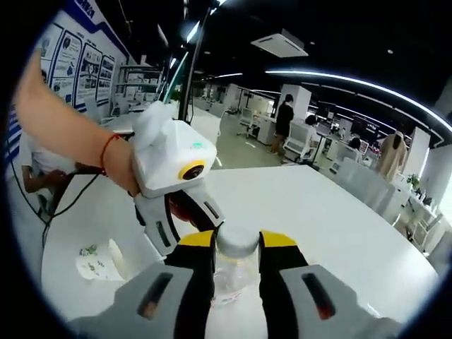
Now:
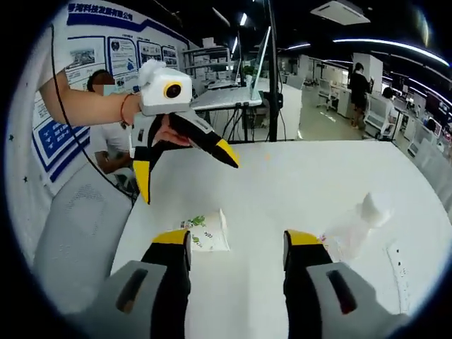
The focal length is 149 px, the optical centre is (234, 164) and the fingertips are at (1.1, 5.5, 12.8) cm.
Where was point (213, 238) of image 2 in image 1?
[105, 268]
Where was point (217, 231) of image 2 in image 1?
[108, 261]
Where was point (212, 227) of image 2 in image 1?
[103, 257]
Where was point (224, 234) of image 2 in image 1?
[115, 265]
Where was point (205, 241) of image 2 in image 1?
[100, 270]
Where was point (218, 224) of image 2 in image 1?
[108, 255]
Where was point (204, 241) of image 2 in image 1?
[99, 269]
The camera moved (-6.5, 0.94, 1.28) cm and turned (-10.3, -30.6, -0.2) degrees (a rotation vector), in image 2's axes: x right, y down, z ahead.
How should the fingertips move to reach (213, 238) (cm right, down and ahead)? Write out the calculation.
In image 1: (105, 268)
Lens distortion: too large to triangulate
Depth by eye ~ 19.4 cm
Right of the camera ~ -3.0 cm
Down from the camera ~ 10.6 cm
Offset = (right, down, depth) - fingertips = (-3.0, 10.6, 19.4) - (1.1, 5.5, 12.8) = (-4.1, 5.1, 6.6) cm
Between the fingers? no
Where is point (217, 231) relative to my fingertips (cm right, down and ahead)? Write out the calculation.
In image 1: (108, 261)
Lens distortion: too large to triangulate
Depth by eye ~ 19.6 cm
Right of the camera ~ -2.3 cm
Down from the camera ~ 9.5 cm
Offset = (right, down, depth) - fingertips = (-2.3, 9.5, 19.6) - (1.1, 5.5, 12.8) = (-3.4, 4.0, 6.8) cm
Between the fingers? no
